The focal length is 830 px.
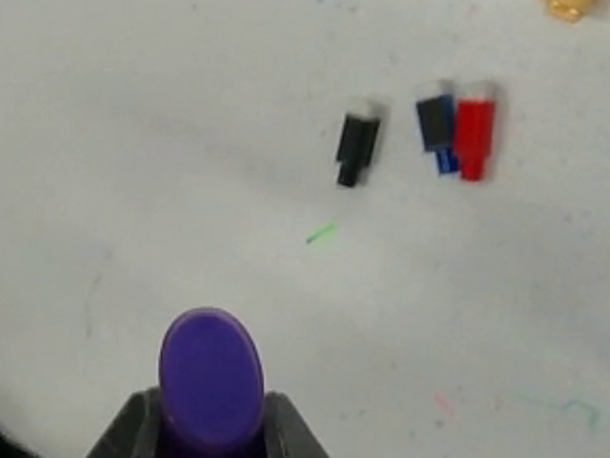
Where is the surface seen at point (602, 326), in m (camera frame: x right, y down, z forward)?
(0.116, 0.038, 0.337)

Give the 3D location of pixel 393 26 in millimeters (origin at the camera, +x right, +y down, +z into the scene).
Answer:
(38, -88, 371)

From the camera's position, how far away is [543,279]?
1.141 ft

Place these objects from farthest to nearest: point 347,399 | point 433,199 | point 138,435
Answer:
point 347,399 → point 433,199 → point 138,435

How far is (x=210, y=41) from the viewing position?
0.426 meters

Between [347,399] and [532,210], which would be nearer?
[532,210]

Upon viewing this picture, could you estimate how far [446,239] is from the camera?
36.9 centimetres

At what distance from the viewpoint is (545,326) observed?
0.349 metres

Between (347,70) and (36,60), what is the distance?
8.67 inches

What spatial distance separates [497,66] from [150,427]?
27.0 cm

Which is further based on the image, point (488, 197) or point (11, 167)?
point (11, 167)

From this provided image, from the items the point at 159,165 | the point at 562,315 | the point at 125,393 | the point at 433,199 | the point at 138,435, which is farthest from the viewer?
the point at 125,393

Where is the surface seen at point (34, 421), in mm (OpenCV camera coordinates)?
(-182, 129, 540)

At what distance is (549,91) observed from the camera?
33.8cm

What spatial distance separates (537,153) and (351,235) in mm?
93

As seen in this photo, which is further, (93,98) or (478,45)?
(93,98)

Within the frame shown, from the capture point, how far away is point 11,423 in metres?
0.555

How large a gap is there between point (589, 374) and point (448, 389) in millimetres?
62

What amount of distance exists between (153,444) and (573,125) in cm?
26.4

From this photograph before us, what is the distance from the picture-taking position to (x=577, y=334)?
0.343 meters

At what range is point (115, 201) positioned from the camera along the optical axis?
0.478 metres

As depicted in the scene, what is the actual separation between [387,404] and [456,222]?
0.093m

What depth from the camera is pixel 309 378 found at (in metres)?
0.416
